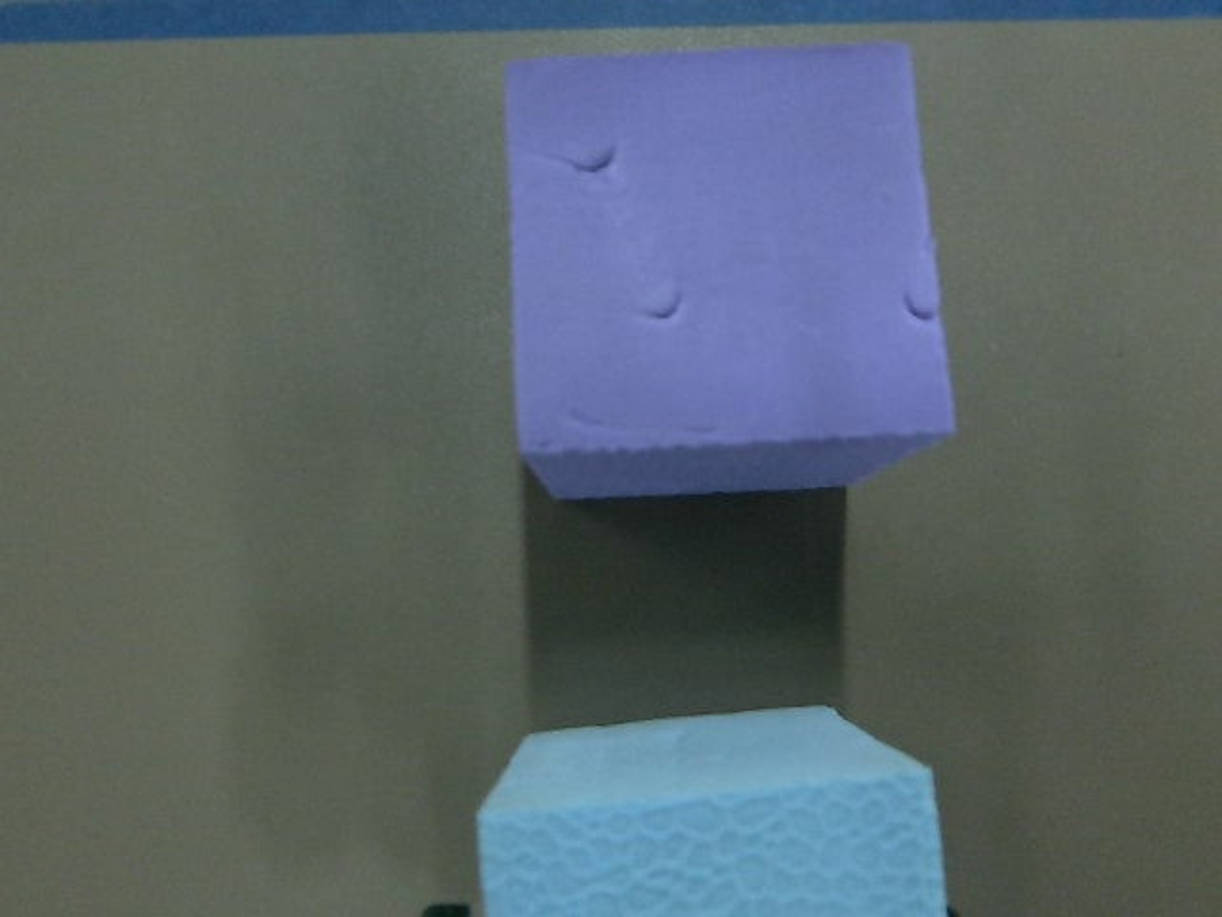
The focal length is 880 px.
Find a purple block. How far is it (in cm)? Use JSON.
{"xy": [728, 329], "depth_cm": 12.7}
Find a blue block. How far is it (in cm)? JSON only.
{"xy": [774, 812], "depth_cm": 11.0}
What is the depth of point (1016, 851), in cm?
17.3
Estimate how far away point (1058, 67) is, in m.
0.196
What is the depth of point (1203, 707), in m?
0.176
